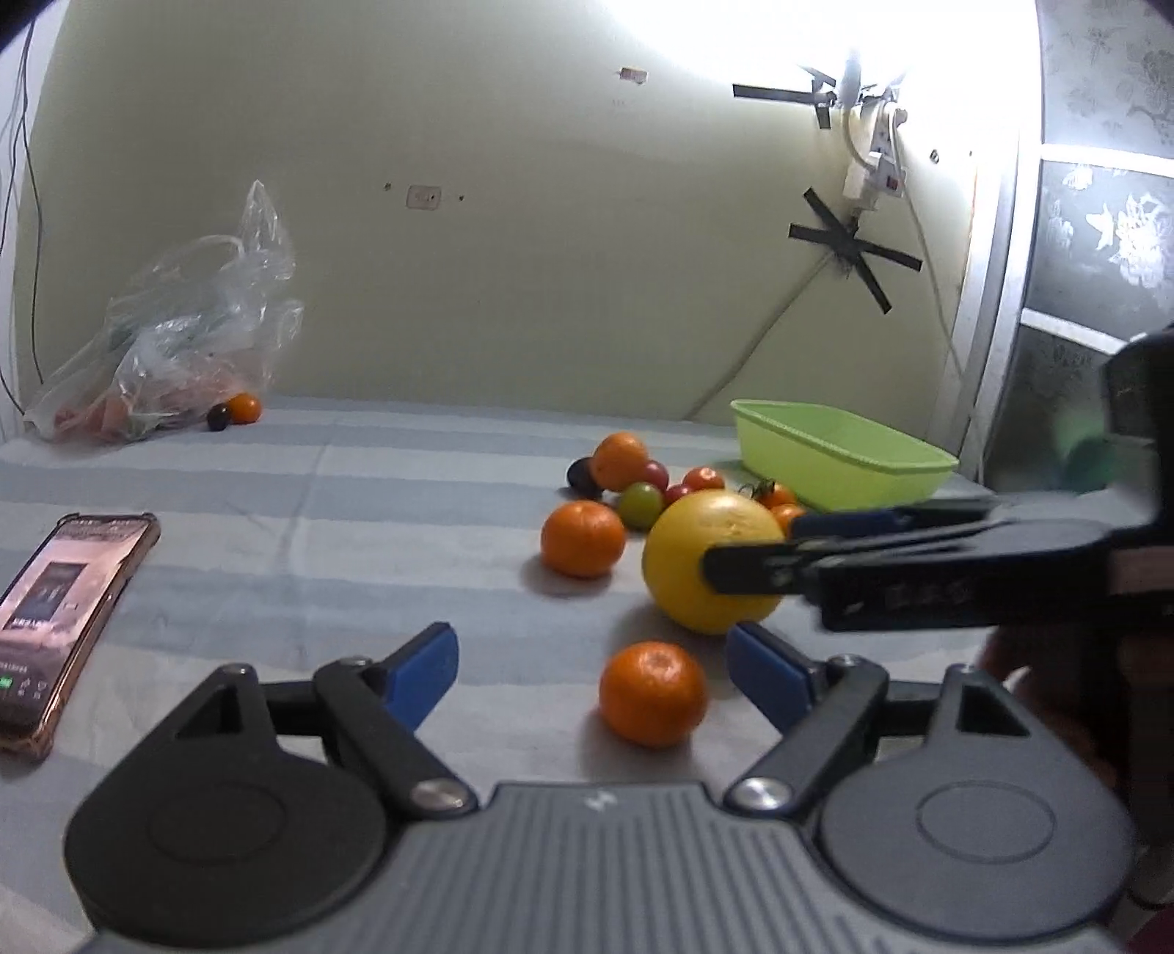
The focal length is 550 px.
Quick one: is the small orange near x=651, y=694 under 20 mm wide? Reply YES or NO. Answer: NO
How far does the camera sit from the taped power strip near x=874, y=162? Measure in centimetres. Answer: 47.4 cm
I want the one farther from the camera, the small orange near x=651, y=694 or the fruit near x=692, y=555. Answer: the fruit
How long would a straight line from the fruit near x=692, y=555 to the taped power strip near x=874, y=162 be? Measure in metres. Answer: 0.559 m
